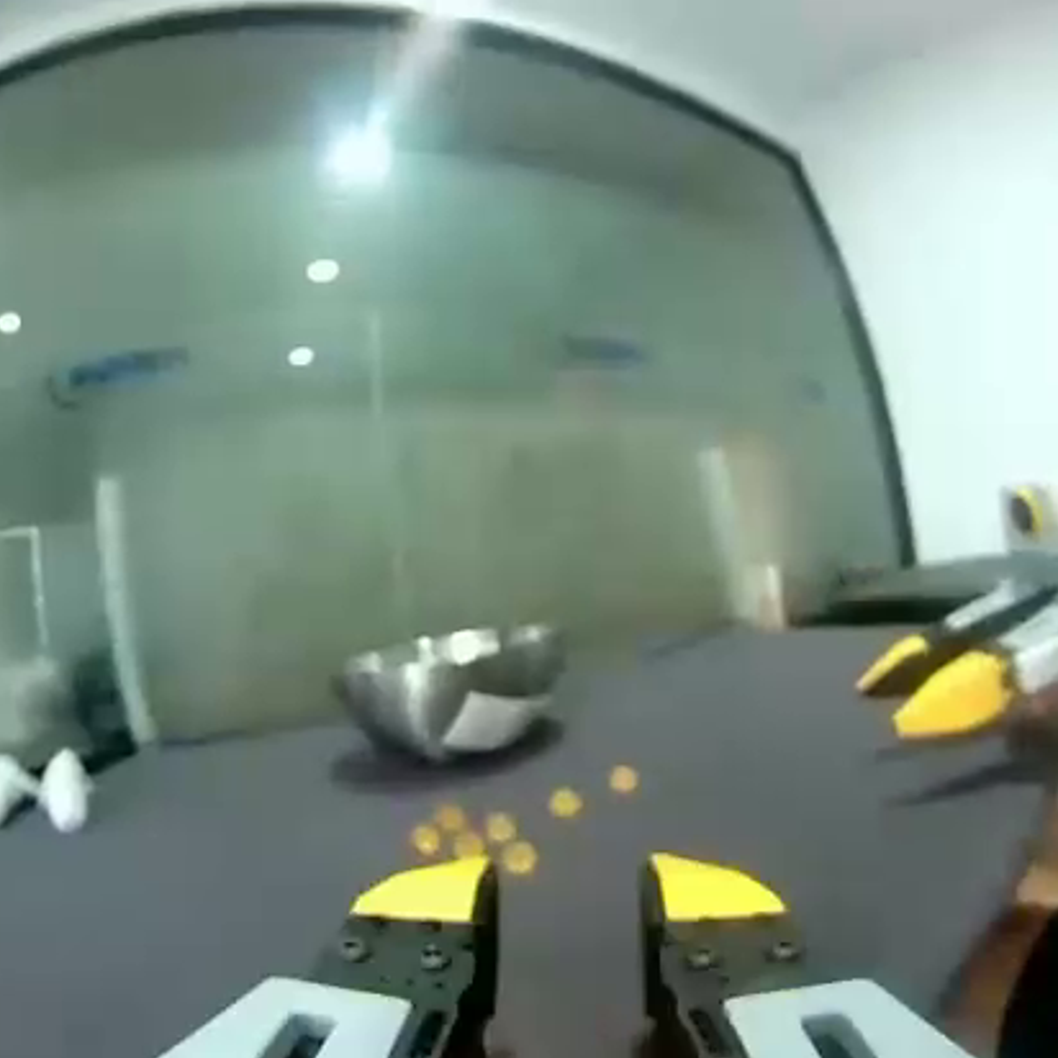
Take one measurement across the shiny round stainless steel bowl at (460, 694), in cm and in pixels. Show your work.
Real size ≈ 15.8 cm
Edge pixels: (353, 713), (557, 674)
Apparent size = √((557 − 353)² + (713 − 674)²) = 208 px
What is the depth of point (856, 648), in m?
0.566
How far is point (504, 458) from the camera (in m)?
0.827
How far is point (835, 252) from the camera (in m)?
1.350
